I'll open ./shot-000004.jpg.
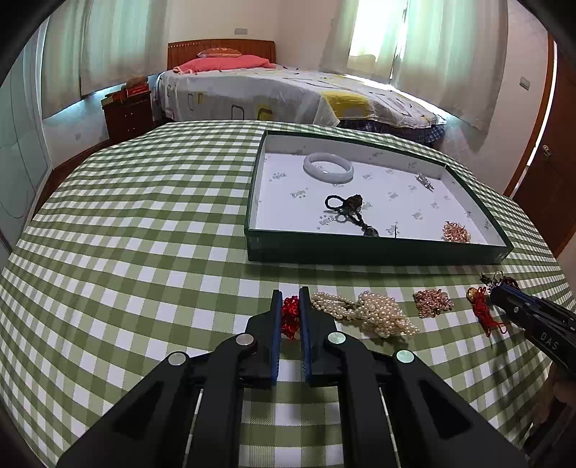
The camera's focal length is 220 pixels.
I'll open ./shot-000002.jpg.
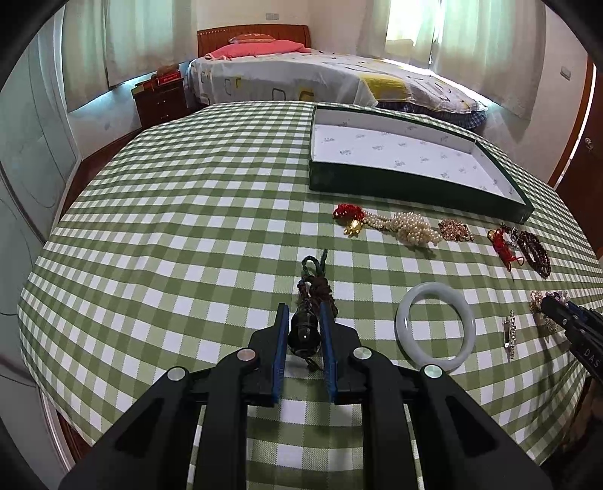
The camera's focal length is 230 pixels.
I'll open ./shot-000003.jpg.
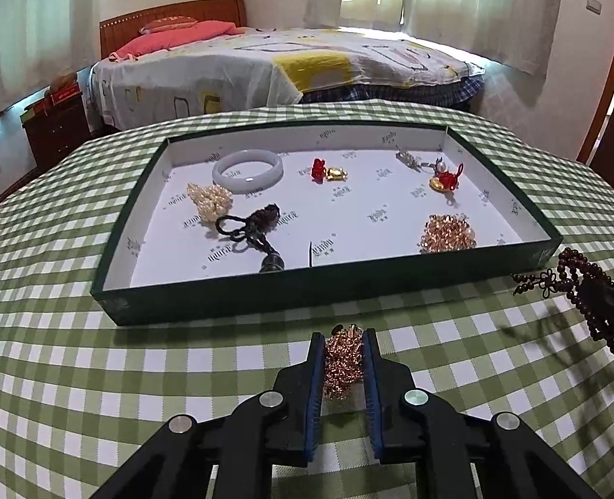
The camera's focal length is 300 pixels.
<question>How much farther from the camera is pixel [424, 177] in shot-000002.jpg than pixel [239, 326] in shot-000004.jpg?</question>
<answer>2.7 in</answer>
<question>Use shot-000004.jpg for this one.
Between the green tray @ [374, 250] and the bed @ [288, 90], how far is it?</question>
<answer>24.0 in</answer>
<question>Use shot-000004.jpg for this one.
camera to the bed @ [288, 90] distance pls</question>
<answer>21.9 in</answer>
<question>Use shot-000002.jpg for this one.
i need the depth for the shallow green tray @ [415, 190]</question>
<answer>8.7 in</answer>
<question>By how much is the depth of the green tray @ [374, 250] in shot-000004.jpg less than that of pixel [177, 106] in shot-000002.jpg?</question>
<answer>53.0 in</answer>
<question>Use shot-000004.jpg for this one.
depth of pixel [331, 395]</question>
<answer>4.3 in</answer>
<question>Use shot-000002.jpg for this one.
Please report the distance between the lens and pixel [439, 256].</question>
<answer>7.4 in</answer>
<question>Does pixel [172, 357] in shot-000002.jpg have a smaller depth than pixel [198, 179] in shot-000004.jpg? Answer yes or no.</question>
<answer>yes</answer>
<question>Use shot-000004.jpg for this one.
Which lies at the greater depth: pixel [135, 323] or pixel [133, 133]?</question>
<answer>pixel [133, 133]</answer>
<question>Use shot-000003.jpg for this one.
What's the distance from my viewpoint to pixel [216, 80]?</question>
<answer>24.4 in</answer>
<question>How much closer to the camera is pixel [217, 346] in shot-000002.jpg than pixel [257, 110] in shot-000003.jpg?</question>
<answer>12.7 in</answer>
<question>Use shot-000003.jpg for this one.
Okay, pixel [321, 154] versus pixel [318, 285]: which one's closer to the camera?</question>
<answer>pixel [318, 285]</answer>
